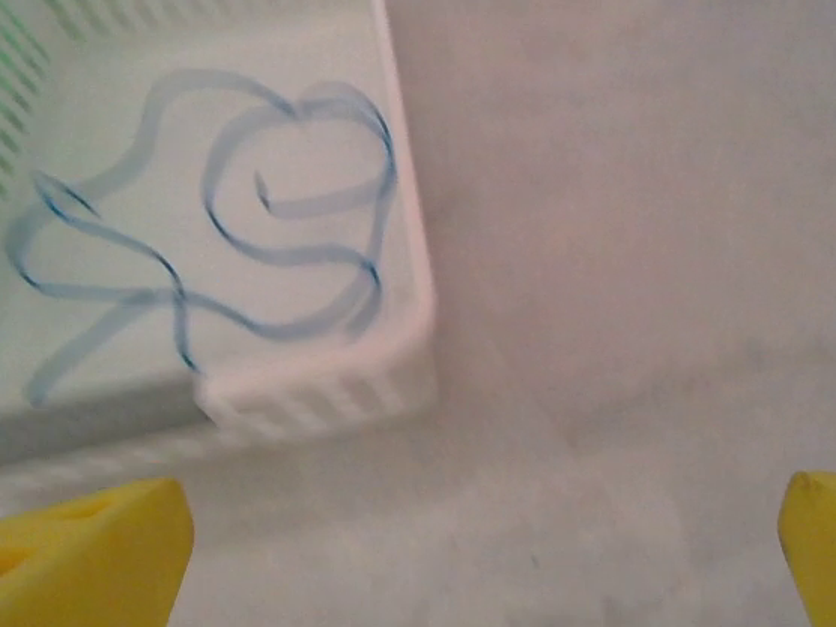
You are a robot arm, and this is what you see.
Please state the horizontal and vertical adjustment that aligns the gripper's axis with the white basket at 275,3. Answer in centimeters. 12.2 centimeters to the left, 6.8 centimeters up
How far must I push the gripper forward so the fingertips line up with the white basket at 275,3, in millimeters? around 323 millimeters
